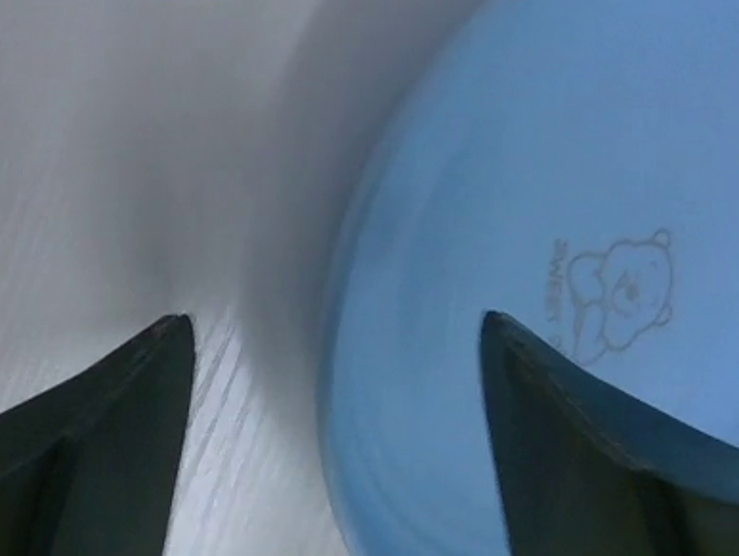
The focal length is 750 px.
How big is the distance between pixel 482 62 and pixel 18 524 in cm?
13.5

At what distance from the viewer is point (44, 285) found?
0.140 meters

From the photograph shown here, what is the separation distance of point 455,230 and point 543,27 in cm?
5.1

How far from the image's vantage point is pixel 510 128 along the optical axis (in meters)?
0.176

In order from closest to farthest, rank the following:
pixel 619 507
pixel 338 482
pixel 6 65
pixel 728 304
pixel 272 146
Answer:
1. pixel 619 507
2. pixel 6 65
3. pixel 272 146
4. pixel 338 482
5. pixel 728 304

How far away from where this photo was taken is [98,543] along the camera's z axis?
9.0 cm

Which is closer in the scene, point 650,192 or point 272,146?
point 272,146

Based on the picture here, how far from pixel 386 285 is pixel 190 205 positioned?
0.165ft

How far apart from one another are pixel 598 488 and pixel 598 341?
13.5 centimetres

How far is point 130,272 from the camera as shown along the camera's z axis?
14.7 centimetres

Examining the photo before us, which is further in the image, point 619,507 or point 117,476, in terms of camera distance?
point 117,476

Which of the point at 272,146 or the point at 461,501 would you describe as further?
the point at 461,501

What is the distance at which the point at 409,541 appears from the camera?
0.200 metres

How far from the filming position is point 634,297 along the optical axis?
0.693ft

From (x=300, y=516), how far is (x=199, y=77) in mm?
107

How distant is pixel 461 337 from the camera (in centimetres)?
18.9

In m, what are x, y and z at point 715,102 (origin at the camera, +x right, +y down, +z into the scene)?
(0.093, -0.047, 0.202)

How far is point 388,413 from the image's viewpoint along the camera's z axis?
0.610 feet

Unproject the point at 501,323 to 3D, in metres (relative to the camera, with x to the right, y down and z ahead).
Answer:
(0.023, 0.008, 0.135)

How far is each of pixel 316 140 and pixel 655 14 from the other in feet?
0.308

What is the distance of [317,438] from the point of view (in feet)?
0.572

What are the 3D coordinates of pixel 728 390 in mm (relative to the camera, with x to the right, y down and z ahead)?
(113, 35, 242)

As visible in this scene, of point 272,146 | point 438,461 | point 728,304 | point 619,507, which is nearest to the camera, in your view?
point 619,507
